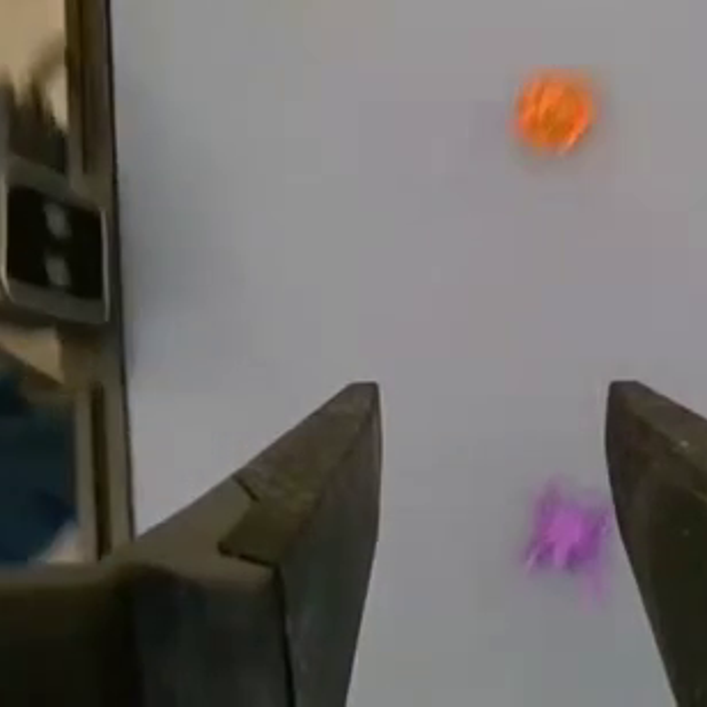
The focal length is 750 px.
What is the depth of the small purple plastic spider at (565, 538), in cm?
19.8
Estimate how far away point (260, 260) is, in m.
0.26
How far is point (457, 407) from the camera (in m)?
0.23
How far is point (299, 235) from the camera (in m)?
0.25
